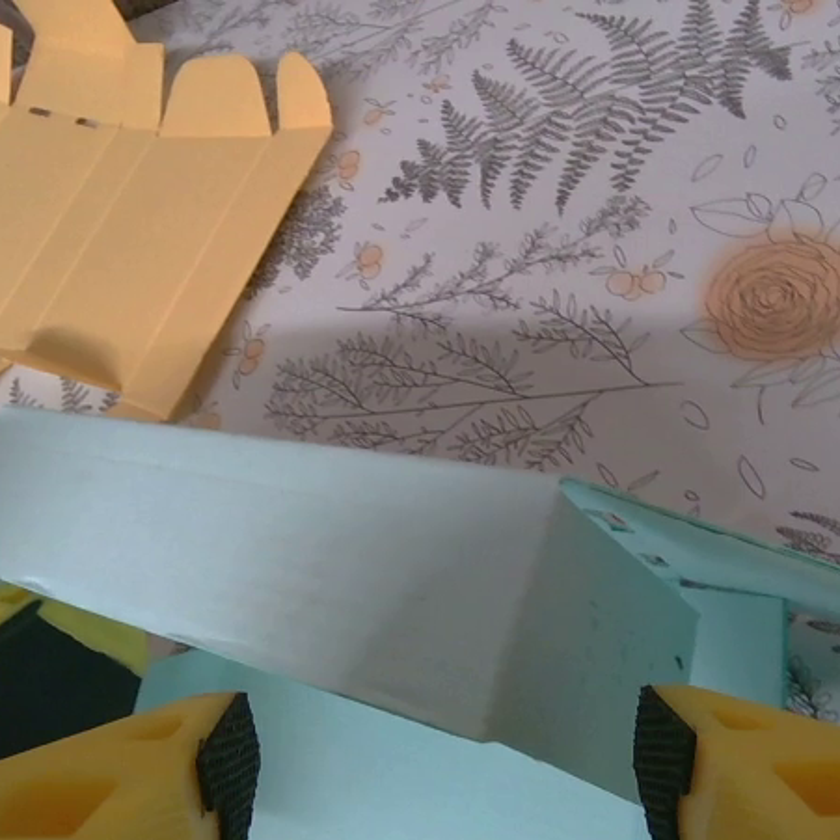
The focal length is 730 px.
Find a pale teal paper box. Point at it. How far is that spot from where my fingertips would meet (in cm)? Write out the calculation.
Where the fingertips would meet: pixel (448, 723), depth: about 9.3 cm
Pale teal paper box: pixel (501, 606), depth: about 10.1 cm
Ahead = object depth - fingertip depth = 10.1 - 9.3 = 0.8 cm
Right of the fingertips: about 0.7 cm
Down from the fingertips: about -1.4 cm
Total distance = sqrt(ahead^2 + right^2 + down^2) = sqrt(0.8^2 + 0.7^2 + (-1.4)^2) = 1.8 cm
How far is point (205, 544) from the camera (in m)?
0.13
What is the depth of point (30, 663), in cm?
16.4
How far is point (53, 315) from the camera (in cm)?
37.2
